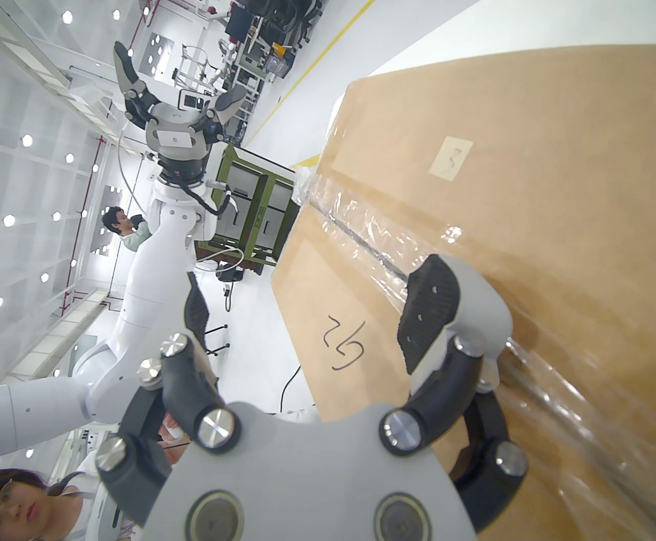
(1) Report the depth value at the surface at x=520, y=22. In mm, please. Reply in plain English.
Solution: Approximately 237 mm.
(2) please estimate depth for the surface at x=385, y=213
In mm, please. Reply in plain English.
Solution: 148 mm.
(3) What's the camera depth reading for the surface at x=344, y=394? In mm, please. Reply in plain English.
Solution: It's about 153 mm away.
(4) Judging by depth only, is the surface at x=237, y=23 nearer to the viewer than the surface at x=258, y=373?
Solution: no
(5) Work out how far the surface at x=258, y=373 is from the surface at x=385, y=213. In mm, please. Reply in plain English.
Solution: Around 2369 mm, point to point.
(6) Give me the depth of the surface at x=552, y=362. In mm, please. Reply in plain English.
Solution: Roughly 69 mm.
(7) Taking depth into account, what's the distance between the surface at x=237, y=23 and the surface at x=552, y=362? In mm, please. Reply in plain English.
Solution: ~5022 mm
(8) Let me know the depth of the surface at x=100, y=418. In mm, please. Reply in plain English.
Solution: Looks like 289 mm.
